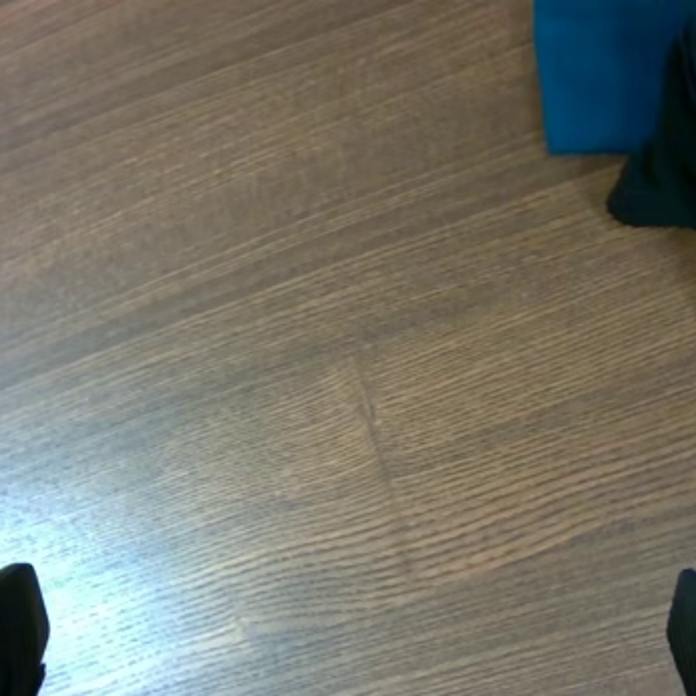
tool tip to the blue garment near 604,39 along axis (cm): 24
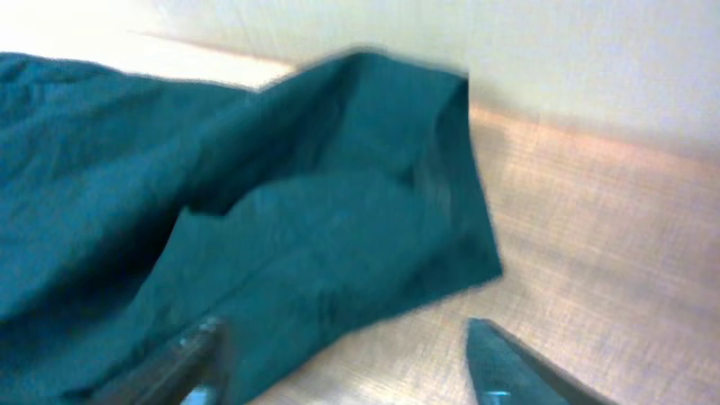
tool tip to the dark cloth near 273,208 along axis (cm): 9
